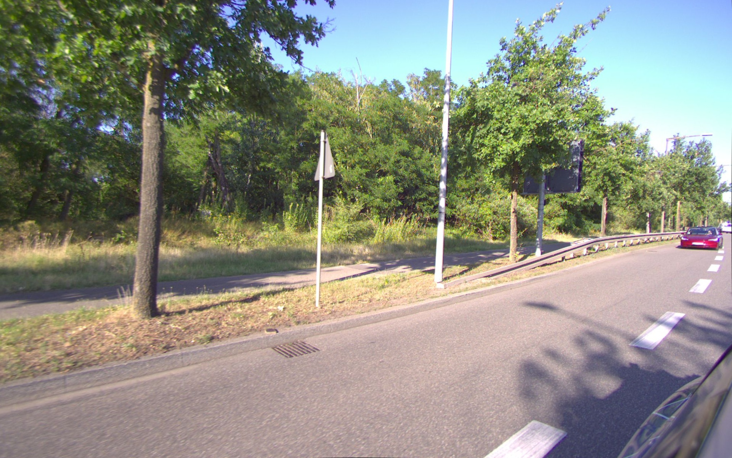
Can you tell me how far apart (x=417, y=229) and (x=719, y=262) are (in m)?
13.3

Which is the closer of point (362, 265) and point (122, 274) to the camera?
point (122, 274)

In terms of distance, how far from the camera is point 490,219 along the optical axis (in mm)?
23141

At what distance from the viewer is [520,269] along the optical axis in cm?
1079

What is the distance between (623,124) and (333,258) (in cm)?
1816

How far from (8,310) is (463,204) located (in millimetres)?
21608

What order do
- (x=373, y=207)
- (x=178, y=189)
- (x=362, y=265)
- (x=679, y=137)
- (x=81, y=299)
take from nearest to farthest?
(x=81, y=299), (x=362, y=265), (x=373, y=207), (x=178, y=189), (x=679, y=137)

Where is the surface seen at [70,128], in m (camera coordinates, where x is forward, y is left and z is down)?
(13.54, 10.39, -3.31)

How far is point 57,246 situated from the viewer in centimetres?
1142

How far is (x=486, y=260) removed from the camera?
13.1 metres

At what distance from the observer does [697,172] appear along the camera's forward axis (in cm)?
3496

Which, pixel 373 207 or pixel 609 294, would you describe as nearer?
pixel 609 294

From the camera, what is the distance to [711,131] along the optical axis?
29.7 meters

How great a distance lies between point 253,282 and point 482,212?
18595 mm

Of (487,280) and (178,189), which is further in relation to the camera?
(178,189)

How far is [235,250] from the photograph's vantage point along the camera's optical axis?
37.9 feet

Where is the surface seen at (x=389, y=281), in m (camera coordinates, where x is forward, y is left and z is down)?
(8.60, -0.64, 1.25)

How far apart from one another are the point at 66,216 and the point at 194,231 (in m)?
4.01

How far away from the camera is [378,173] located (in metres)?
21.4

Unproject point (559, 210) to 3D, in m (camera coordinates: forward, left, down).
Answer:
(32.17, -16.83, -1.15)

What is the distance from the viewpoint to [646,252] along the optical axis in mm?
19602

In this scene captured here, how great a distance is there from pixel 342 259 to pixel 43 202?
59.2ft

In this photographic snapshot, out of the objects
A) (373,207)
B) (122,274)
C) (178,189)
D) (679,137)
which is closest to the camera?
(122,274)
